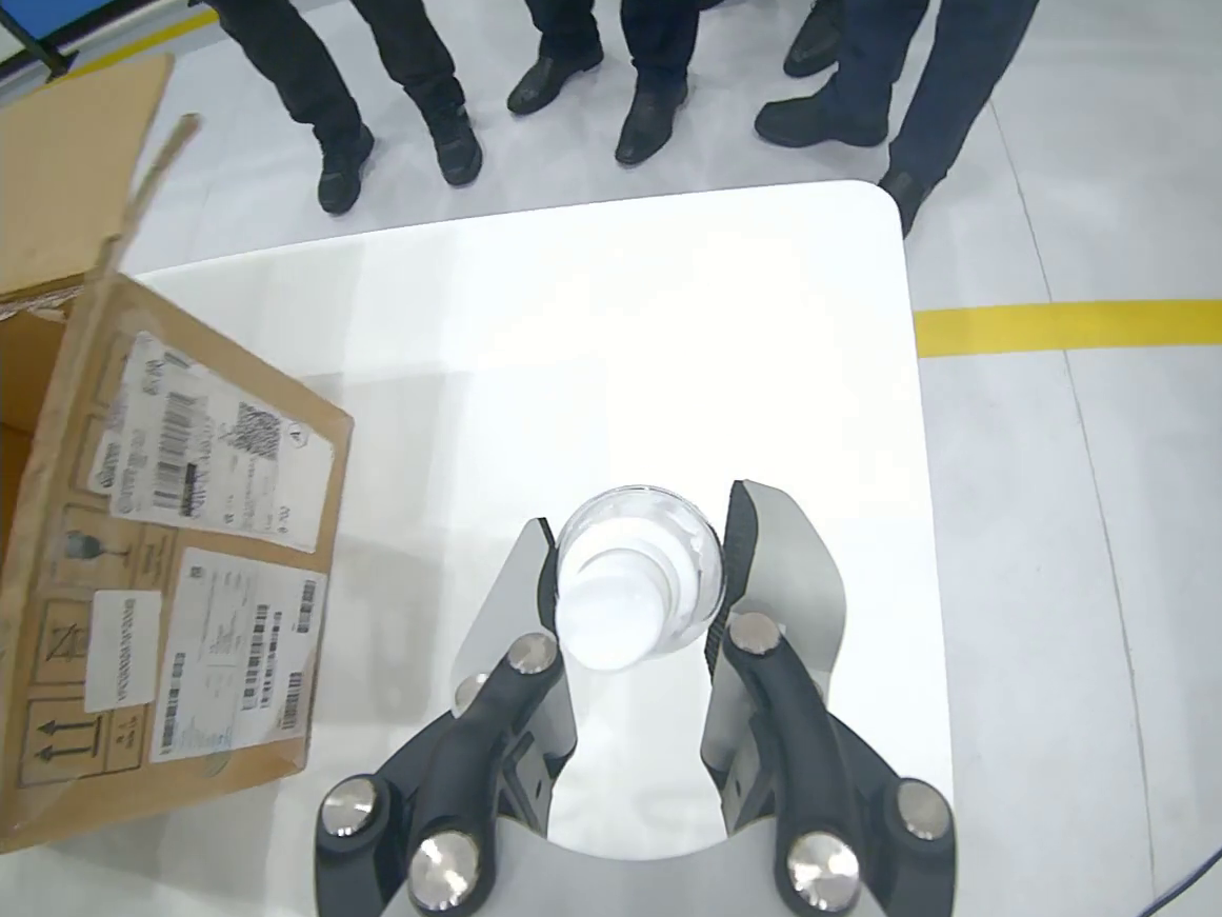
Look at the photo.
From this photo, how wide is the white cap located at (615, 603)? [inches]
0.8
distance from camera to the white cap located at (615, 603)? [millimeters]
88
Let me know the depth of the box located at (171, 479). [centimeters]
22.1
